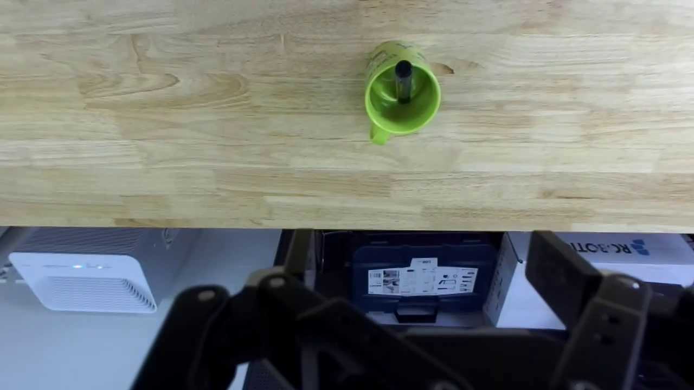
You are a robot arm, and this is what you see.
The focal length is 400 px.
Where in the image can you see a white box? x=521, y=303
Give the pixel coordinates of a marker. x=404, y=80
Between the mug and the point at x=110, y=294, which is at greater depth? point at x=110, y=294
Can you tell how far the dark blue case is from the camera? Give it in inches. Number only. 40.0
